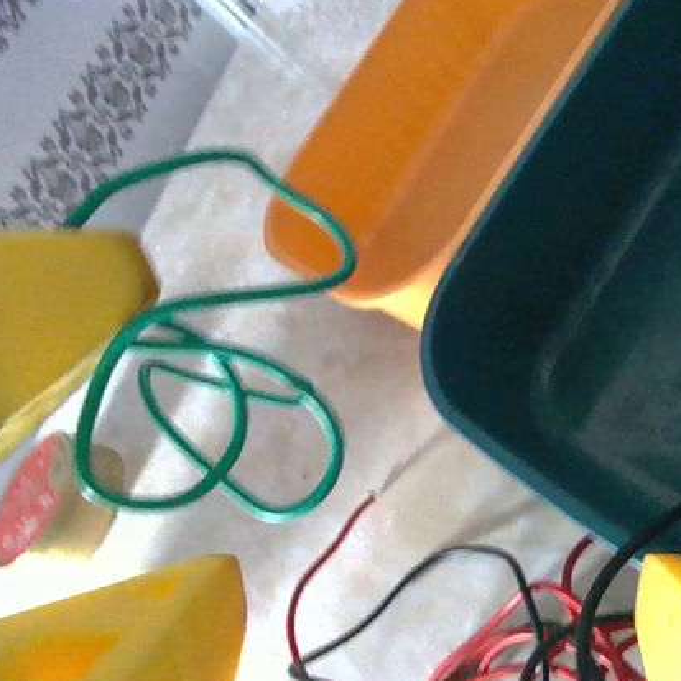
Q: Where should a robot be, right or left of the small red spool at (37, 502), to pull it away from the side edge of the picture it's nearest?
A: right
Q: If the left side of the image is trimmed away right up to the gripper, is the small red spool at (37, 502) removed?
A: yes
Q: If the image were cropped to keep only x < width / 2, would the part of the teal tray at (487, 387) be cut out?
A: yes
